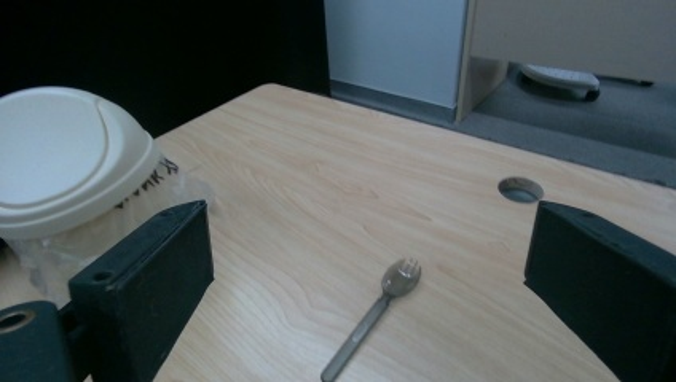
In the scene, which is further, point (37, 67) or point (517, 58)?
point (517, 58)

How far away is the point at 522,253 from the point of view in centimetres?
33.9

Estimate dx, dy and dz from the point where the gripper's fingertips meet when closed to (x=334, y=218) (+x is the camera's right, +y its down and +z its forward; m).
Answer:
(-0.013, 0.026, 0.293)

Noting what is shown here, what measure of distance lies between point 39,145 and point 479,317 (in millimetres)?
372

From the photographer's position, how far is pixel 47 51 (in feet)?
3.532

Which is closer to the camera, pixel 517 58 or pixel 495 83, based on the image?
pixel 517 58

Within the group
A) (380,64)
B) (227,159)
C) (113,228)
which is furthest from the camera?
(380,64)

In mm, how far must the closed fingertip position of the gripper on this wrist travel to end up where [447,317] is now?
229

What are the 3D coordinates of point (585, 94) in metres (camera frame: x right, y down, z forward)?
(1.230, -0.476, 1.702)

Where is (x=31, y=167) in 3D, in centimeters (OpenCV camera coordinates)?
(-22.3, -1.7, 25.0)

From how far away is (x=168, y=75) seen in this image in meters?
1.383

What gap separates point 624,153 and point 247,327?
5.231ft

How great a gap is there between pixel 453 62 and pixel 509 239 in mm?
1347

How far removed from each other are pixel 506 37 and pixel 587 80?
60.9 centimetres

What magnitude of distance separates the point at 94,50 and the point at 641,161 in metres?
2.004

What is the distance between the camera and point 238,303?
0.331 m

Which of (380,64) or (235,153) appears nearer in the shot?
(235,153)

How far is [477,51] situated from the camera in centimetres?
143.5

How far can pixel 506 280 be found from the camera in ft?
1.042

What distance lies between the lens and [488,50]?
4.607 ft

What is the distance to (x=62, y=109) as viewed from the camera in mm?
261

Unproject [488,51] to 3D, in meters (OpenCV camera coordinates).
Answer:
(0.618, -0.568, 1.407)

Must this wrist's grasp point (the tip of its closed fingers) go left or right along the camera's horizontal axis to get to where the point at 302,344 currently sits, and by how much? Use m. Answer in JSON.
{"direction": "left", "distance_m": 0.039}

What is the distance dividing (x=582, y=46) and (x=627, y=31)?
121 millimetres

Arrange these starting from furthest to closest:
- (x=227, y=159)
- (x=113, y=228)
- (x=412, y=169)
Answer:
(x=227, y=159), (x=412, y=169), (x=113, y=228)

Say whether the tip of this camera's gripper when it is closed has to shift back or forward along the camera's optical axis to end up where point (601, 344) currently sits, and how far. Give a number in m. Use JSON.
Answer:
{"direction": "back", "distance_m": 0.040}

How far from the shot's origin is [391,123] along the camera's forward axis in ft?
1.841
